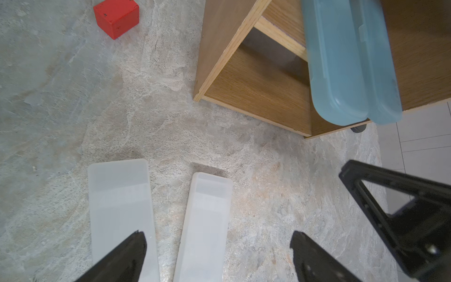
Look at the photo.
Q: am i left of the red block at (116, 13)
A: No.
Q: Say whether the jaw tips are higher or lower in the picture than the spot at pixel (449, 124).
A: Lower.
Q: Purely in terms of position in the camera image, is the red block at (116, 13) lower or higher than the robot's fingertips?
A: Higher.
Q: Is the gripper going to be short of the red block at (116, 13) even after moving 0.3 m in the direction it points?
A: No.
